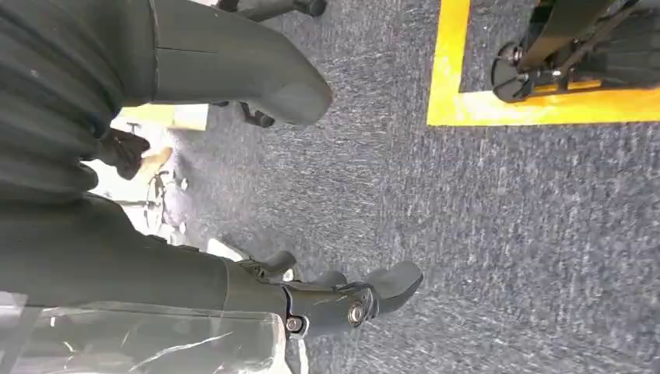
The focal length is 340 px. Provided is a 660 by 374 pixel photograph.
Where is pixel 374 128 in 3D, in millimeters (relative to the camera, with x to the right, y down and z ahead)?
(104, -143, 787)

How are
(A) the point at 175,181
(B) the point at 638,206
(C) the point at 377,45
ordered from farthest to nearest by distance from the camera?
(A) the point at 175,181, (C) the point at 377,45, (B) the point at 638,206

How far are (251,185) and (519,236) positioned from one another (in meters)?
0.864

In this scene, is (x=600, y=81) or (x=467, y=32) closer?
(x=600, y=81)

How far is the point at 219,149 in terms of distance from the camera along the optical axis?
1.381 metres

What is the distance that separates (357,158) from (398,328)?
1.293 feet

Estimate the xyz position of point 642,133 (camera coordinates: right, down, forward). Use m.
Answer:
(0.416, -0.074, 0.445)

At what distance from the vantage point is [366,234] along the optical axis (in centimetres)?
78.8

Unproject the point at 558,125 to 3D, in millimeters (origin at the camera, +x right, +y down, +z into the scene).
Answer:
(352, -99, 515)

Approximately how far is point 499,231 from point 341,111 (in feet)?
1.575

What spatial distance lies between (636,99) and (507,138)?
0.166 metres

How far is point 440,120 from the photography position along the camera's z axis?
26.09 inches

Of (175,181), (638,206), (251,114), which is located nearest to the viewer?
(638,206)

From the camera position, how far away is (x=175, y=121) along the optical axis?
1577 mm

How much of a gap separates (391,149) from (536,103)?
0.291 metres

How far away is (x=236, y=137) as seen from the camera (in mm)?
1281

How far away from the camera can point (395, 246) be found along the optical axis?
2.386 feet

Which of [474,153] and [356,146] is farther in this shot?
[356,146]

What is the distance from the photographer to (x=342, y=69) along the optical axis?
87.4 cm

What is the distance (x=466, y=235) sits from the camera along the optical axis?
61.4cm

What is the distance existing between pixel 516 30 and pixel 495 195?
0.283 m

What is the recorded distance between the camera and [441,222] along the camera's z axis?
2.137ft

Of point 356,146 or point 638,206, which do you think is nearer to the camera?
point 638,206
